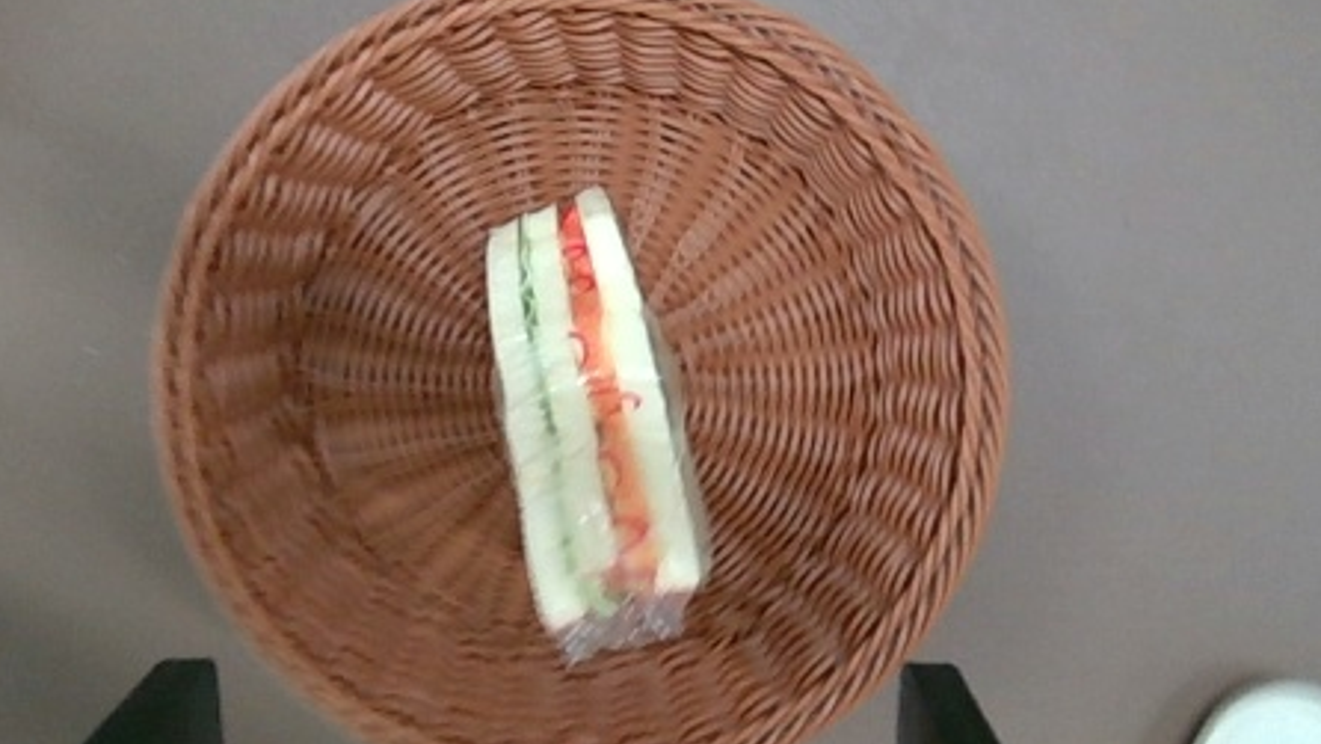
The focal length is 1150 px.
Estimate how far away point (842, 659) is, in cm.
40.8
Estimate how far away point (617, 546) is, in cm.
32.8
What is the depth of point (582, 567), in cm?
32.4
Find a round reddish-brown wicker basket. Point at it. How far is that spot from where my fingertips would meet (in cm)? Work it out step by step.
Where the fingertips would meet: pixel (568, 680), depth ≈ 16.3 cm
Round reddish-brown wicker basket: pixel (807, 244), depth ≈ 42.3 cm
Forward = object depth − fingertip depth = 42.3 − 16.3 = 26.0 cm
Right of the fingertips ≈ 6.8 cm
Down from the fingertips ≈ -7.7 cm
Straight-line distance = √(forward² + right² + down²) = √(26.0² + 6.8² + (-7.7)²) = 28.0 cm
